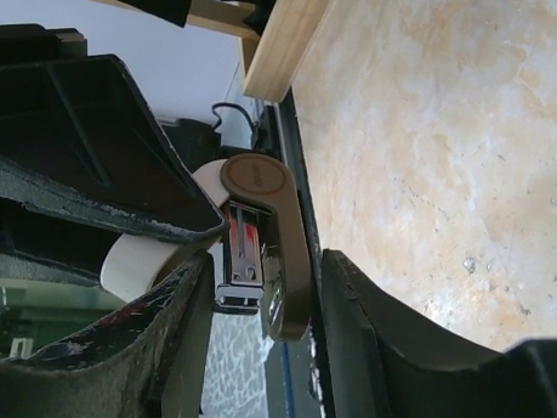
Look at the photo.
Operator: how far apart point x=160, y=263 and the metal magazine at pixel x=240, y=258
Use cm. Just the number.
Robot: 2.5
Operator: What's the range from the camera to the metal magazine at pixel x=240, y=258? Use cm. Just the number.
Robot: 14.4
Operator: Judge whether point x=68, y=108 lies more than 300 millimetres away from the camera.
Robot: no
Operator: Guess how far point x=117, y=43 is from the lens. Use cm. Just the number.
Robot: 76.6
